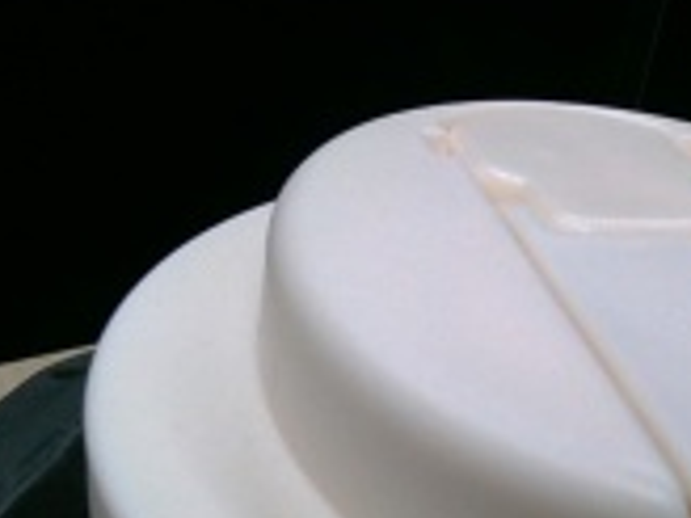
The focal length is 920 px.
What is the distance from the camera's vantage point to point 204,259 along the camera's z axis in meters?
0.086

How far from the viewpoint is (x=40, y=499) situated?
0.071m

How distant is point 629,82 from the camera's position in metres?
1.544

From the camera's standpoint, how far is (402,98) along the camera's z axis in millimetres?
1408

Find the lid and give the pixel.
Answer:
(663, 456)

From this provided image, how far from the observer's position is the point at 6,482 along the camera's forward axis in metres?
0.070

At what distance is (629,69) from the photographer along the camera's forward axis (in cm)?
153.8
